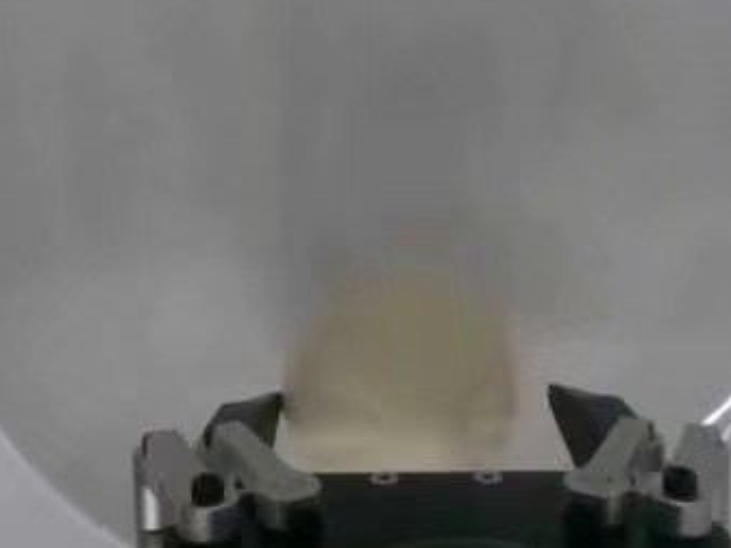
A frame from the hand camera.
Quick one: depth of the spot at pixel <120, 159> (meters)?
0.221 meters

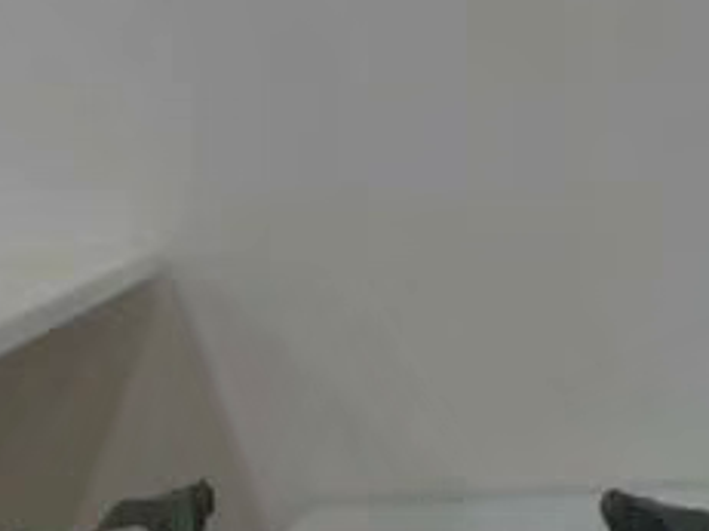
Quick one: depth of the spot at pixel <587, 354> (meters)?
0.683 meters

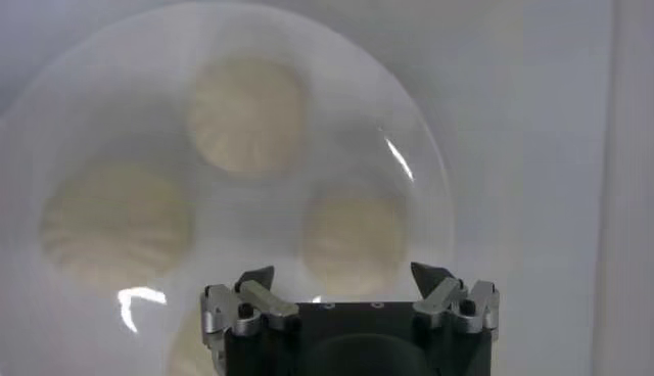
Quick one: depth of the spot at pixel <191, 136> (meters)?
0.232 meters

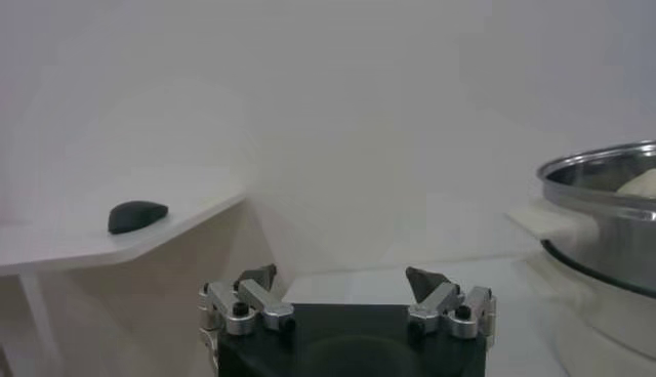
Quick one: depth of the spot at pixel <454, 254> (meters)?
0.677 meters

